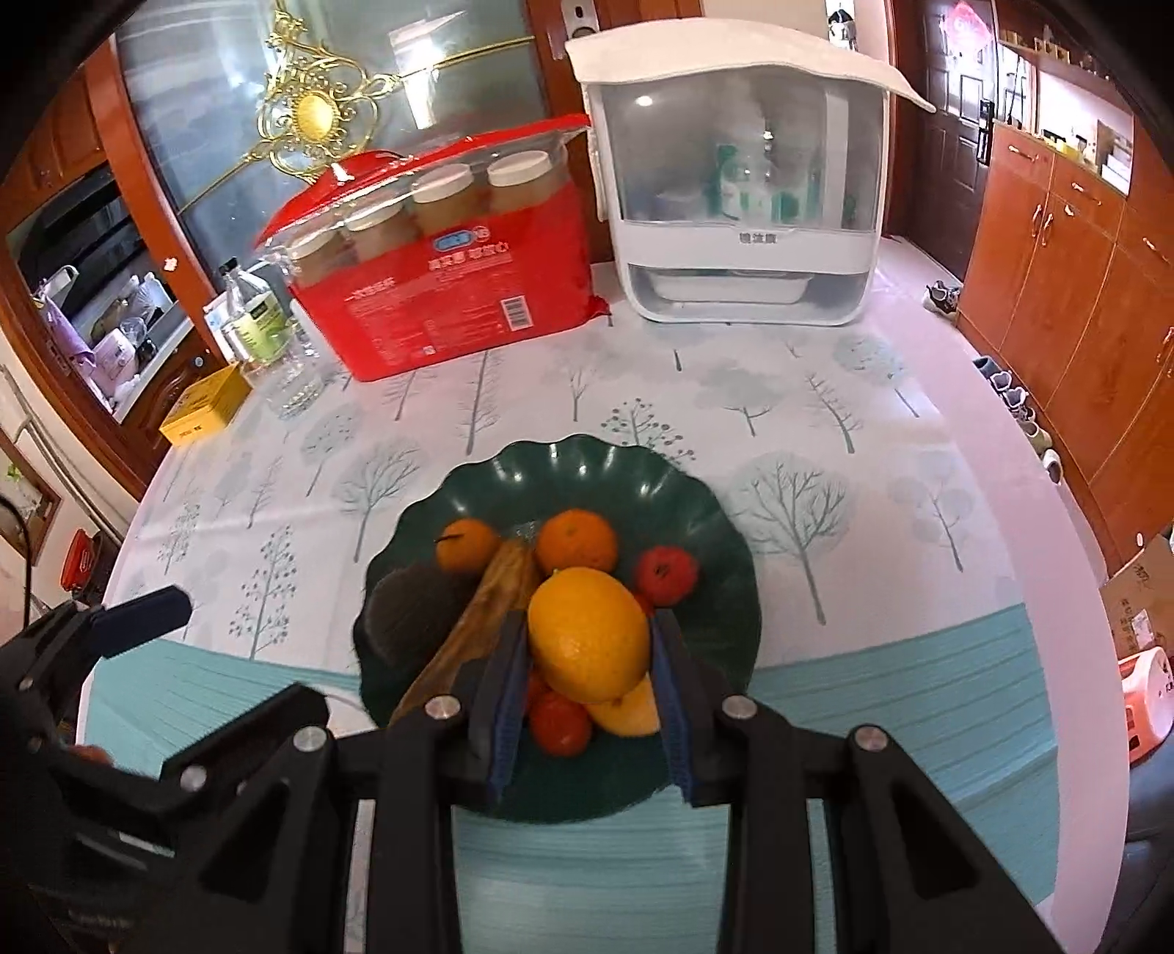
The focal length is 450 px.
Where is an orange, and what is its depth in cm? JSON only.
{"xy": [577, 538], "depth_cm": 24.4}
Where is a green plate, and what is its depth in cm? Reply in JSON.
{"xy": [646, 498], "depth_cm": 28.1}
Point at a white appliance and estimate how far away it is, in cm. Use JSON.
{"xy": [739, 140], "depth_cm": 26.4}
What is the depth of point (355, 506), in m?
0.345
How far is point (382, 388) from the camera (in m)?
0.439
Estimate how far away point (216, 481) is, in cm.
41.6
